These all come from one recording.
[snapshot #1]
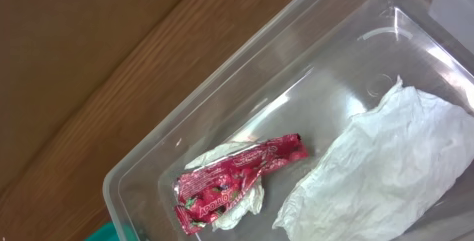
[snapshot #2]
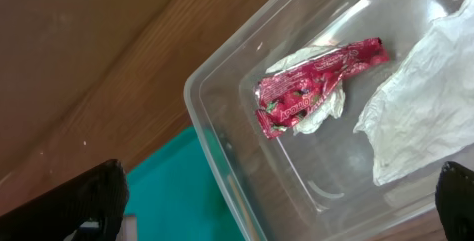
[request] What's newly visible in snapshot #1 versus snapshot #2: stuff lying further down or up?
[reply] Up
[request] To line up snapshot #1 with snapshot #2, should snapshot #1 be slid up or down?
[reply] Up
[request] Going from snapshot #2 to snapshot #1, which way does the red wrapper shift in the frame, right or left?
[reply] Left
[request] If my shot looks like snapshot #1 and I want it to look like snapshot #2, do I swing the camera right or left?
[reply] Left
